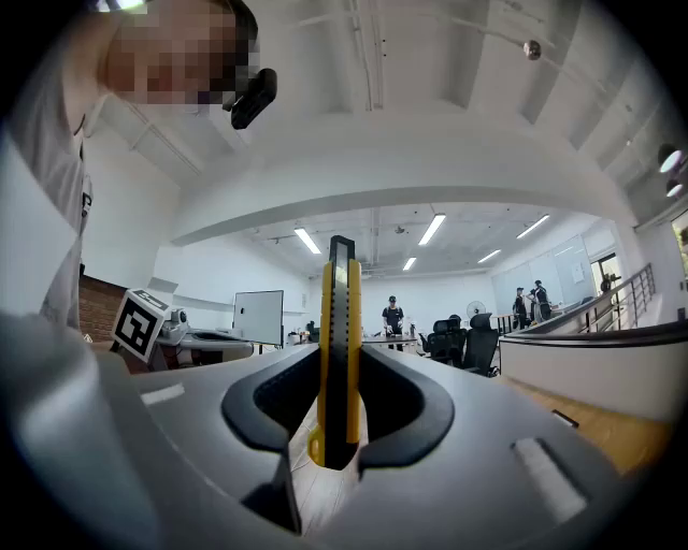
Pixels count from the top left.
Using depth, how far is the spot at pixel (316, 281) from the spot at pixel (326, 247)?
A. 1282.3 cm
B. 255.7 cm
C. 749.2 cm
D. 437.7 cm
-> B
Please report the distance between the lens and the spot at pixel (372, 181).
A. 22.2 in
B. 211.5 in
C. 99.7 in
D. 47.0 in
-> D
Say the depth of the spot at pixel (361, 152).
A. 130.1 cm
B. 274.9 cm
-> A
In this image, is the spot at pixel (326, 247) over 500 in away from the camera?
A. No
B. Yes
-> A
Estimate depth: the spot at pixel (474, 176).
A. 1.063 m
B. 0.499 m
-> A
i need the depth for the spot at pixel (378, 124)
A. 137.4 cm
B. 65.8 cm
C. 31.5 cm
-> A
